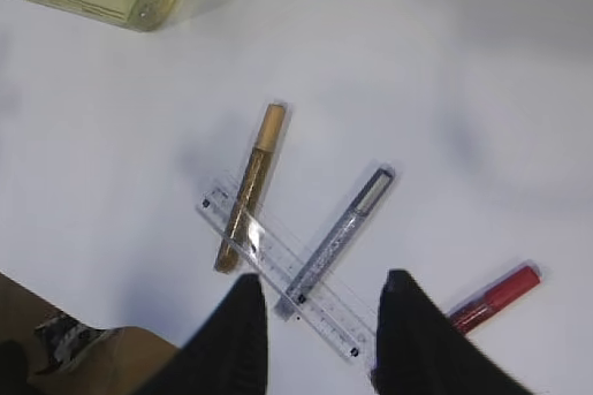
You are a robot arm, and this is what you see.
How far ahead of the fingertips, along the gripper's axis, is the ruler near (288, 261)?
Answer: Around 24.4 centimeters forward.
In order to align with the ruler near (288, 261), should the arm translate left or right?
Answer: It's left for the ruler near (288, 261).
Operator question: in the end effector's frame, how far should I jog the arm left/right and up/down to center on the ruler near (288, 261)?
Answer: Go 1.8 centimeters left and 15.6 centimeters down.
